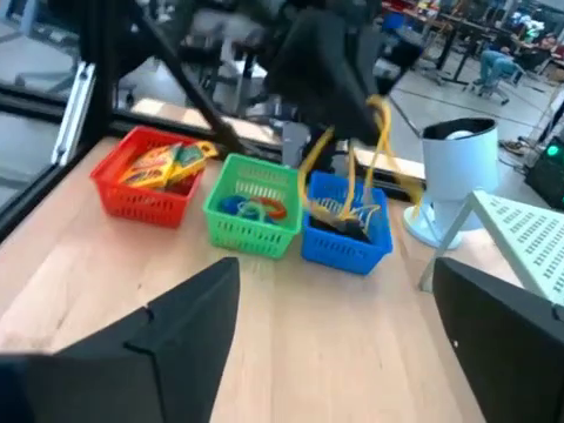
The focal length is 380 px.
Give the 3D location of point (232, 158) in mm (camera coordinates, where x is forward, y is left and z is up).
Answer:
(549, 70, 76)

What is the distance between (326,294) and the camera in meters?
0.45

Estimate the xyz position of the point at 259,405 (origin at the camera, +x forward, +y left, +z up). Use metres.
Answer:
(0.324, 0.019, -0.164)

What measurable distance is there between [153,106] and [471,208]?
1.992 ft

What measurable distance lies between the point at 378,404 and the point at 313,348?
3.14 inches

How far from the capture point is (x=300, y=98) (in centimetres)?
23.8

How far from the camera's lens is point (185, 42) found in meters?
0.22

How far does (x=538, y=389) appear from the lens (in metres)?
0.06

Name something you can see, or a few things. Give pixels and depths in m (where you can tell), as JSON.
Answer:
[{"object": "blue basket", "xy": [344, 235]}, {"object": "red basket", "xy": [152, 180], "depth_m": 0.481}]

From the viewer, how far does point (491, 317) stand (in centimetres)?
7.6

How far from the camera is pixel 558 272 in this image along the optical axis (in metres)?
0.32

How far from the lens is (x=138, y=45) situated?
1.863 feet

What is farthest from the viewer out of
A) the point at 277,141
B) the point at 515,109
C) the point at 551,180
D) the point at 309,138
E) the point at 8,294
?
the point at 515,109

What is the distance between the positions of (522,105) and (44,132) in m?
4.78

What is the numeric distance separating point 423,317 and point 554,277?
0.17 meters

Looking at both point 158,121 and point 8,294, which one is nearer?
point 8,294

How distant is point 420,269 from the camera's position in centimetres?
53.3

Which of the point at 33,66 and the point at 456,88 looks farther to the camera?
the point at 456,88
